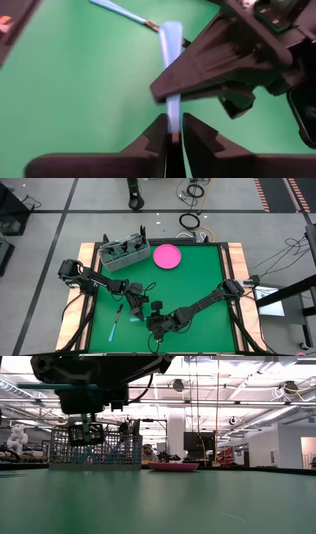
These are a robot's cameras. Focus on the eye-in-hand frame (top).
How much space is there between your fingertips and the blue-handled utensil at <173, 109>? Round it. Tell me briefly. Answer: From the fingertips, the distance to the blue-handled utensil at <173, 109> comes to 0.01 m.
